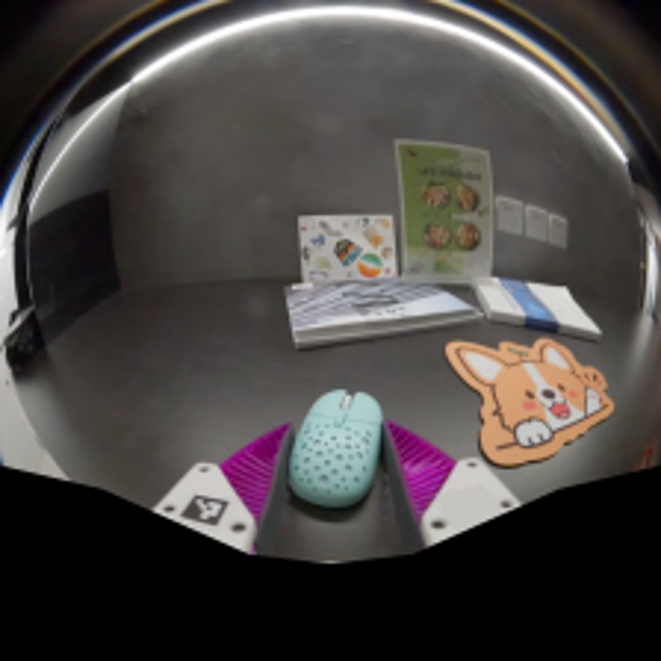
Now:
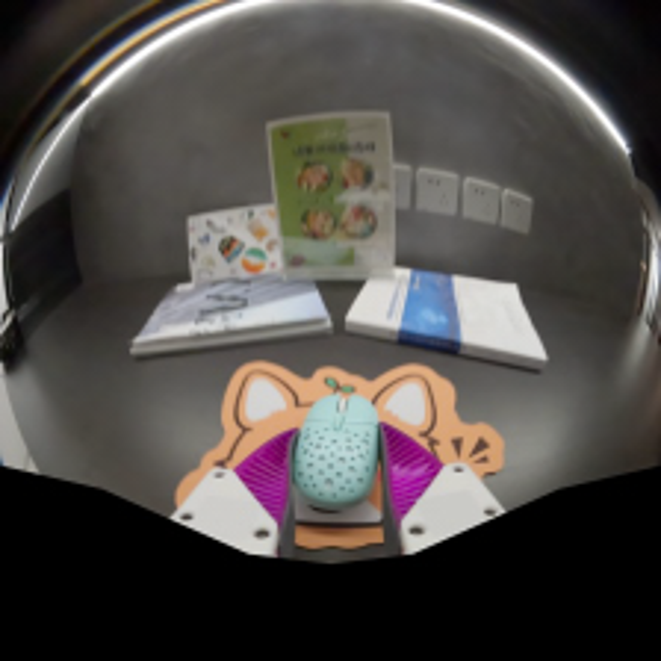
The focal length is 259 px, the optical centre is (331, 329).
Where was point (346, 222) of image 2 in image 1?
[459, 236]
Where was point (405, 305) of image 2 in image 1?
[516, 300]
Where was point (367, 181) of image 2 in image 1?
[475, 204]
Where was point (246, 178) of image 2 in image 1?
[359, 187]
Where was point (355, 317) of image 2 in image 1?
[495, 308]
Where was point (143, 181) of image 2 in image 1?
[227, 174]
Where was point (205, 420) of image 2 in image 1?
[451, 388]
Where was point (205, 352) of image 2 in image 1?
[392, 339]
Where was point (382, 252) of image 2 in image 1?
[483, 262]
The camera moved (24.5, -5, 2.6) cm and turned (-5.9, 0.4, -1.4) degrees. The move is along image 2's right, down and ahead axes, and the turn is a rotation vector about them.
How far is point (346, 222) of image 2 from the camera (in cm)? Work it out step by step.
Match in image 1: (459, 236)
Lens distortion: too large to triangulate
Estimated depth: about 42.4 cm
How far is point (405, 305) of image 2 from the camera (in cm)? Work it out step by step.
Match in image 1: (516, 300)
Lens distortion: too large to triangulate
Estimated depth: about 36.9 cm
